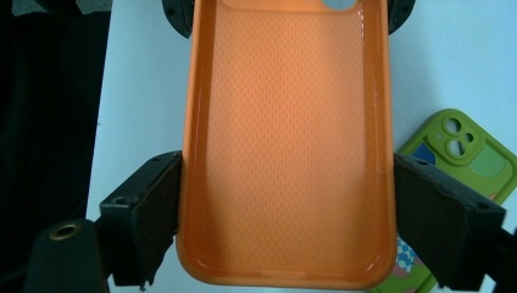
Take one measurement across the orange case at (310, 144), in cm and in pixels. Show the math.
Physical size ~ 6.7 cm
Endpoints: (184, 144), (392, 144)
Size in pixels = 392 - 184 = 208 px
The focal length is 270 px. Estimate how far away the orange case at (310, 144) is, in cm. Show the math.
Depth = focal length * physical size / size in pixels = 270 * 6.7 / 208 = 8.7 cm
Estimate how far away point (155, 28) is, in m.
0.237
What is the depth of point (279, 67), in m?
0.097
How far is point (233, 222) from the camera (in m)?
0.087
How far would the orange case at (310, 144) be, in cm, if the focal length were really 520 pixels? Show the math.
Depth = focal length * physical size / size in pixels = 520 * 6.7 / 208 = 16.8 cm
